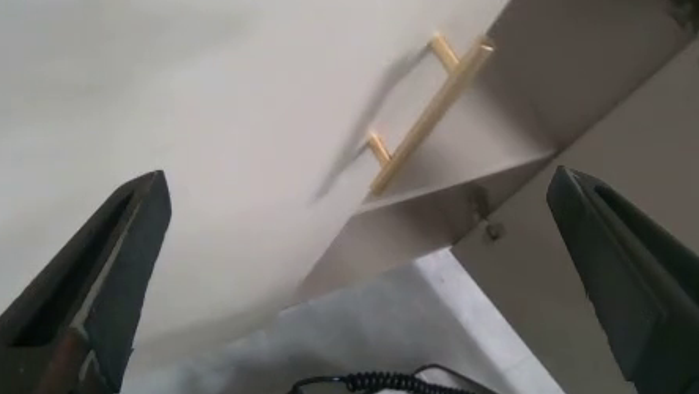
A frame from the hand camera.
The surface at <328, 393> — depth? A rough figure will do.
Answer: Roughly 0.63 m
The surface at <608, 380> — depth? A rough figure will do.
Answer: Roughly 0.78 m
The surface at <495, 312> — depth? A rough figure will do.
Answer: Roughly 1.03 m
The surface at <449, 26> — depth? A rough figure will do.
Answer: Roughly 0.29 m
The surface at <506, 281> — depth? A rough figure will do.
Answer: Roughly 0.87 m
